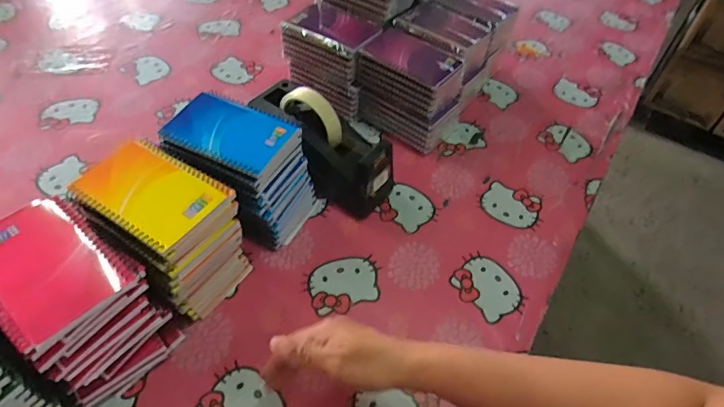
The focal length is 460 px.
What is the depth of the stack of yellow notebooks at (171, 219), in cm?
49.8
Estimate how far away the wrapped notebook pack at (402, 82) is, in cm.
70.9
